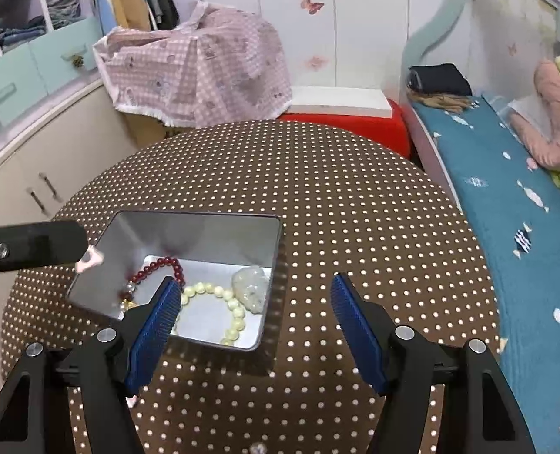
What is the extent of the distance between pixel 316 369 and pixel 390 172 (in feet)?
0.802

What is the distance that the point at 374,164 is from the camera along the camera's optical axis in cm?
32.6

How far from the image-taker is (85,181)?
0.792m

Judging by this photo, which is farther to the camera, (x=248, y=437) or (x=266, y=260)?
(x=266, y=260)

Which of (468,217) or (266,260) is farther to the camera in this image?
(468,217)

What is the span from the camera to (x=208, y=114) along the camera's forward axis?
787 millimetres

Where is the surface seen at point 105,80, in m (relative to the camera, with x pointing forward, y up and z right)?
(0.751, 0.561, -0.654)

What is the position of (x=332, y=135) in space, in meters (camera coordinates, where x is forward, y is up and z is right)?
(0.379, 0.135, 0.080)

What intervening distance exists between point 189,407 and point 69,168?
0.924 meters

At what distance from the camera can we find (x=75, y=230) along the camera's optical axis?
90 millimetres

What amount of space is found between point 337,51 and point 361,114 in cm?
41.8

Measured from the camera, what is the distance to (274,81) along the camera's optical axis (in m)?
1.169

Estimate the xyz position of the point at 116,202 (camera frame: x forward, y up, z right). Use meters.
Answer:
(0.320, 0.032, -0.223)

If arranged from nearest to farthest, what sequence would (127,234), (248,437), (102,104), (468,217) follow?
(248,437) → (127,234) → (468,217) → (102,104)

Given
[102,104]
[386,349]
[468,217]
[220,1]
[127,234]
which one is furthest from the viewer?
[220,1]

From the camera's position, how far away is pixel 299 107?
123.2cm

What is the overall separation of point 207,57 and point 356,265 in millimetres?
796

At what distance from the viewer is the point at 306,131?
392mm

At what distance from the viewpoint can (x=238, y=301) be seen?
0.208 meters

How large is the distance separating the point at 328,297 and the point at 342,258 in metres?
0.042

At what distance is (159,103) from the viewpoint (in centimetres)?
80.6

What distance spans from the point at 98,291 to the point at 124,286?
34mm
